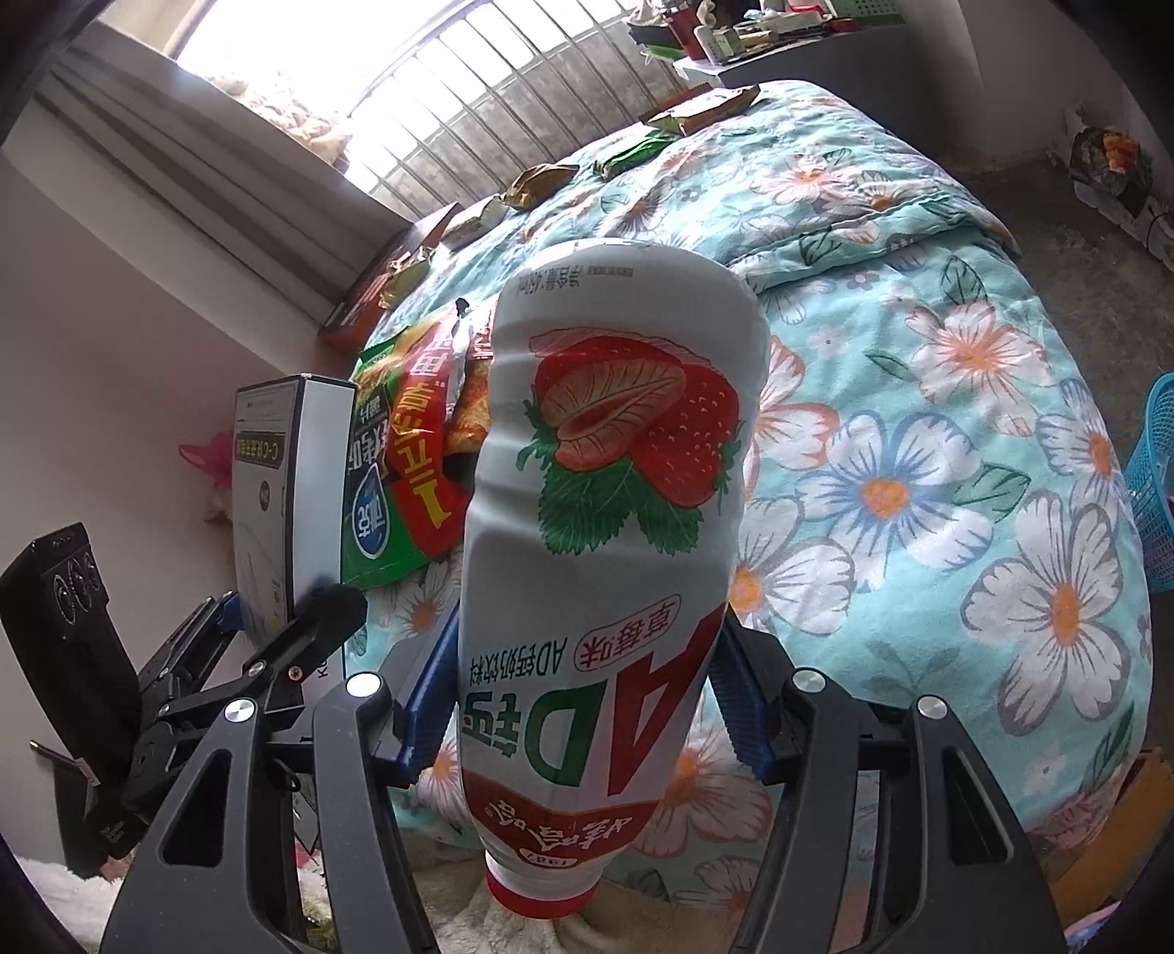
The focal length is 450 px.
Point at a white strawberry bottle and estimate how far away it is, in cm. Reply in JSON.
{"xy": [629, 352], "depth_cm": 8.0}
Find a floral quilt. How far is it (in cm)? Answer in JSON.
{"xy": [939, 534], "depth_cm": 10.8}
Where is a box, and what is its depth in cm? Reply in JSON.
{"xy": [291, 432], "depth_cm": 12.7}
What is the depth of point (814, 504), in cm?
14.2
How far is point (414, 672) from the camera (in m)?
0.083
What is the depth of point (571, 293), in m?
0.081
